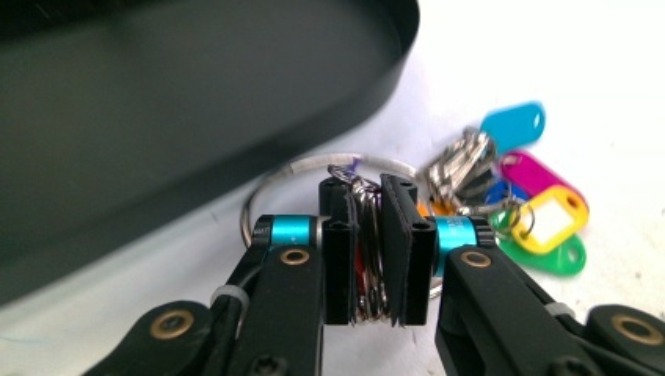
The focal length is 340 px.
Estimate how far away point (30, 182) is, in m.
0.148
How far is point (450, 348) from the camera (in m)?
0.070
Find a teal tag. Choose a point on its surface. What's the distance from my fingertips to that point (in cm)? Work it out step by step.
Where the fingertips would meet: pixel (361, 210), depth ≈ 11.4 cm
Teal tag: pixel (513, 124), depth ≈ 17.3 cm
Forward = object depth − fingertip depth = 17.3 − 11.4 = 5.9 cm
Right of the fingertips ≈ 8.3 cm
Down from the fingertips ≈ -4.0 cm
Total distance = √(forward² + right² + down²) = √(5.9² + 8.3² + (-4.0)²) = 10.9 cm
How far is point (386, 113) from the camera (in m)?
0.183
